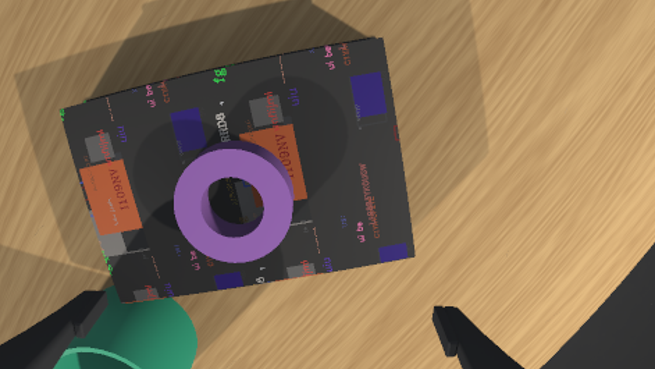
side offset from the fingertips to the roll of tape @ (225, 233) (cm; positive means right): -3.4
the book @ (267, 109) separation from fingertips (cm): 14.9
